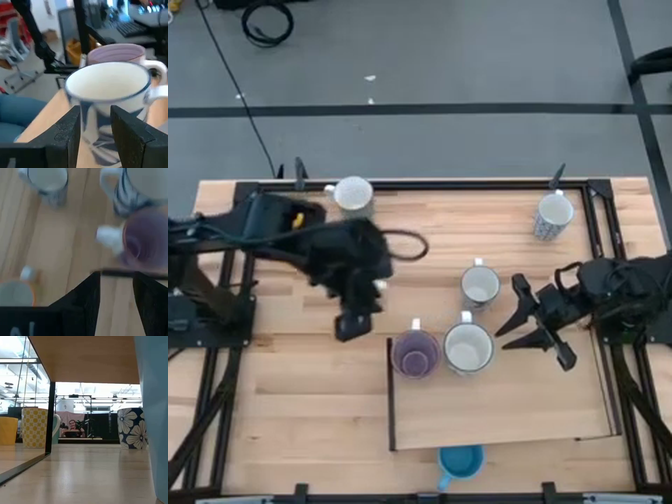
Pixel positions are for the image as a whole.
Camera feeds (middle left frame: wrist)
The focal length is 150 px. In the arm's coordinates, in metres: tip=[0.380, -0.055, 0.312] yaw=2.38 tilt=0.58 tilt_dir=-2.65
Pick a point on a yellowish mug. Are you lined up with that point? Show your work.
Yellowish mug: at (10, 294)
Where the gripper would land: (86, 282)
Error right in the picture ~ -0.154 m
Error up in the picture ~ -0.024 m
Picture right, in the arm's axes = (cos(yaw), sin(yaw)) = (cos(2.38), sin(2.38)) = (-0.724, 0.690)
Picture up, in the arm's axes = (-sin(yaw), cos(yaw)) = (-0.690, -0.724)
Move = error right * picture right + error up * picture up = -0.154 * (-0.724, 0.690) + (-0.024) * (-0.690, -0.724) = (0.128, -0.089) m
New position = tip + move = (0.380, -0.055) + (0.128, -0.089) = (0.508, -0.144) m
Distance to move = sqrt(0.128**2 + (-0.089)**2) = 0.156 m
Lined up (within 0.02 m)? 0.156 >= 0.02, so no
